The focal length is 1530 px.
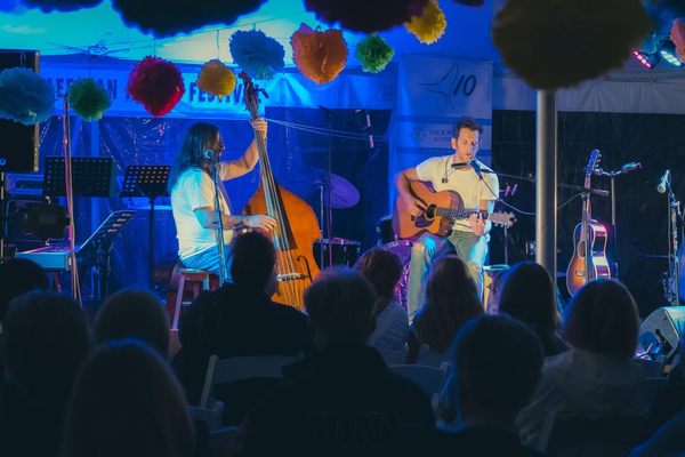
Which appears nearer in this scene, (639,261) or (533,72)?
(533,72)

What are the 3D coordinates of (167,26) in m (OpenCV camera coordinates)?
(-0.65, -0.75, 5.69)

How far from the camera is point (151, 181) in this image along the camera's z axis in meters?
13.7

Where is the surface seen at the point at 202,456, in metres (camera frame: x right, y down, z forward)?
(-0.35, 0.56, 3.78)

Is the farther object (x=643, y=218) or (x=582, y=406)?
(x=643, y=218)

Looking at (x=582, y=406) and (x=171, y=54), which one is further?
(x=171, y=54)

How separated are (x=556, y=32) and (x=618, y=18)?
21 cm

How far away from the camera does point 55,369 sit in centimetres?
372

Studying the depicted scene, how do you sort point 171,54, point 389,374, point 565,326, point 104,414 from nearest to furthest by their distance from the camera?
point 104,414 < point 389,374 < point 565,326 < point 171,54

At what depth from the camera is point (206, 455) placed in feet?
12.5

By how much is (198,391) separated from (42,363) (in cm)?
270

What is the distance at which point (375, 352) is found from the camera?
4329 millimetres

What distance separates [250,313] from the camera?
628 centimetres

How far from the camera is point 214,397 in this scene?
19.5 feet

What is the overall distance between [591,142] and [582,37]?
1481 centimetres

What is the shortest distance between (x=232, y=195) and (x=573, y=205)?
456cm

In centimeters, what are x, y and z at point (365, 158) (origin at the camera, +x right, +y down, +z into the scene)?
(27, -81, 1767)

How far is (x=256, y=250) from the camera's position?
6557 mm

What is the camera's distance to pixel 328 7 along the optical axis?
190 inches

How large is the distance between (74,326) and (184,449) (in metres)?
1.05

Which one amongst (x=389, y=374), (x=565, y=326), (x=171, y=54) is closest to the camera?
(x=389, y=374)

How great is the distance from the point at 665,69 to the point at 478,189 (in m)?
4.79

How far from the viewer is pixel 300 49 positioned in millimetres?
7718
